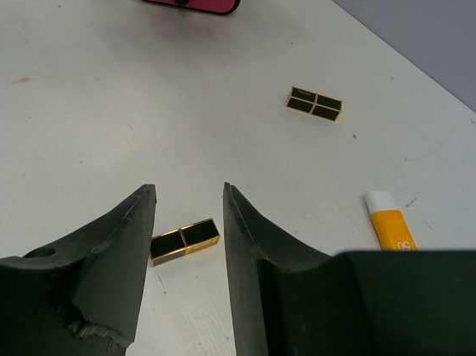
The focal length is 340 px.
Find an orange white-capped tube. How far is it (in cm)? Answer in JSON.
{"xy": [390, 224], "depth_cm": 37.3}
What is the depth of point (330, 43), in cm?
58.6
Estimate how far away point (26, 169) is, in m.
0.392
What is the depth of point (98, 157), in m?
0.411
